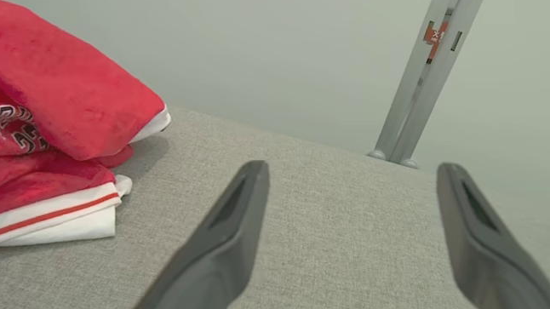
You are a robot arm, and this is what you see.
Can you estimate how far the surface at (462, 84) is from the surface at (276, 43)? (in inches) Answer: About 13.3 in
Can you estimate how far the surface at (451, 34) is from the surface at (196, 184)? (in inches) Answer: About 20.9 in
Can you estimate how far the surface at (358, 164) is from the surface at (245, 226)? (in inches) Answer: About 15.1 in
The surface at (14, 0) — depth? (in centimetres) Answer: About 73.7 cm
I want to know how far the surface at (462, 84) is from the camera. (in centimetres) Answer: About 70.3 cm
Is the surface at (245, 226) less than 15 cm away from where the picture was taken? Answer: Yes
